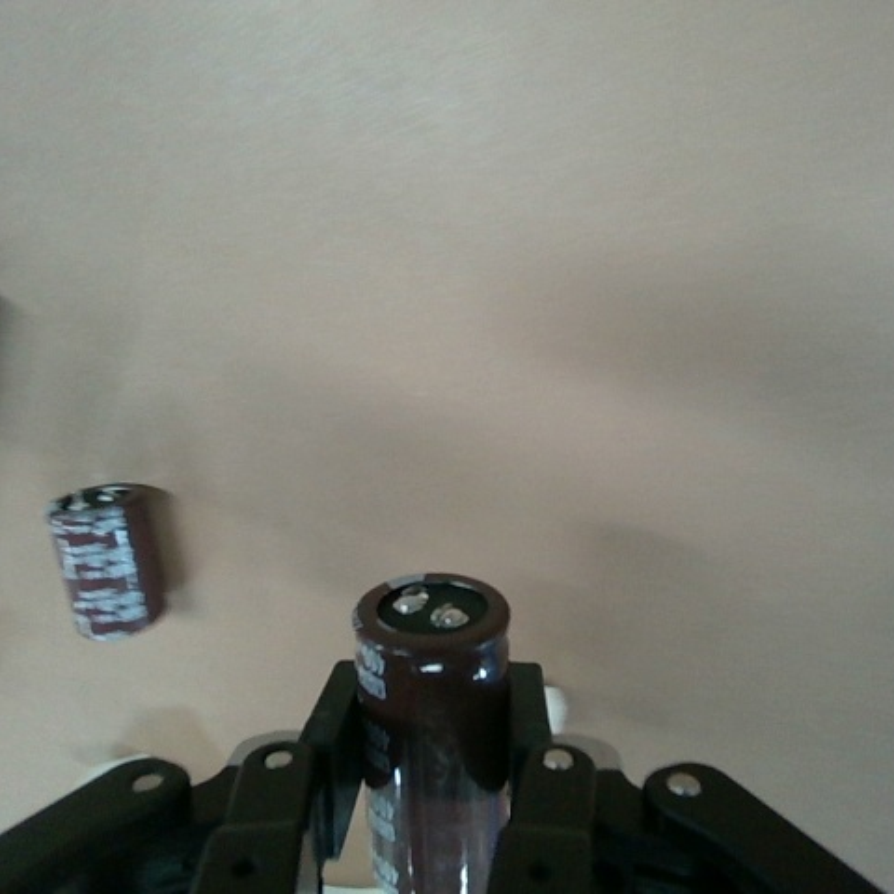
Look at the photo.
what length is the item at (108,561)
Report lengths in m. 0.051 m
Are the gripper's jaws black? Yes, they are black.
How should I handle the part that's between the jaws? Hold its sides gently and don't touch the metal terminals, as it may hold a charge.
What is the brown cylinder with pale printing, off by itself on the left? An electrolytic capacitor
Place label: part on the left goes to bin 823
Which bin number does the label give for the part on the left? Bin 823
